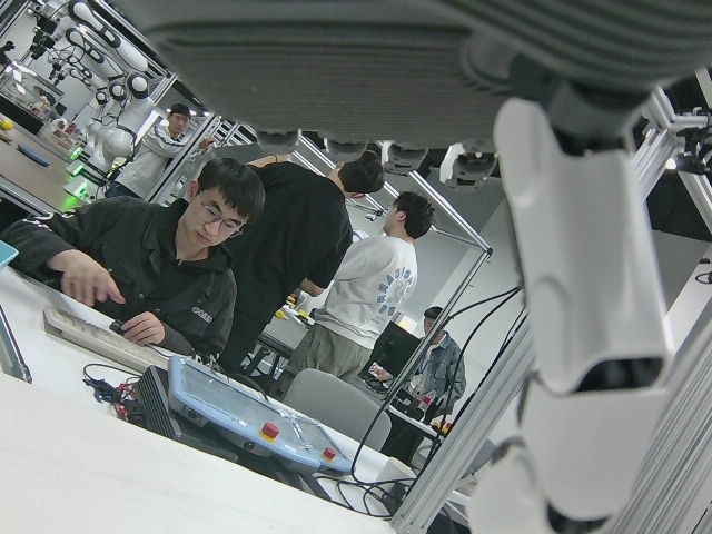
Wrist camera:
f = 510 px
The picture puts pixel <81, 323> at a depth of 1075 millimeters.
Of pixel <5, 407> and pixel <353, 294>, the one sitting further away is pixel <353, 294>.
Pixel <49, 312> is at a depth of 1005 millimeters.
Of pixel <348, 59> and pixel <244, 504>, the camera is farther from pixel <244, 504>.
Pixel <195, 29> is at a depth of 76 millimeters.
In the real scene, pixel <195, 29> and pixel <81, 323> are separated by 1153 millimeters, point to point.
